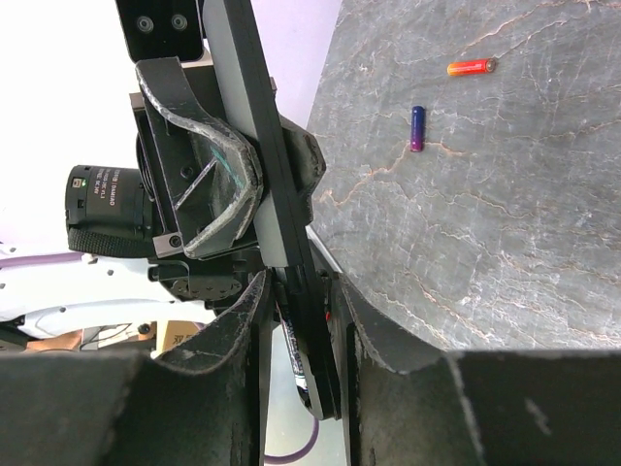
- more distant of the point at <569, 137> / the point at <245, 375>: the point at <569, 137>
- the point at <424, 64> depth (from camera): 36.6cm
- point-to-point distance the point at <541, 171>–the point at <501, 386>: 26.1cm
- measured depth of the point at <575, 301>: 22.0cm
- the point at <541, 171> distance from viewpoint: 24.7cm
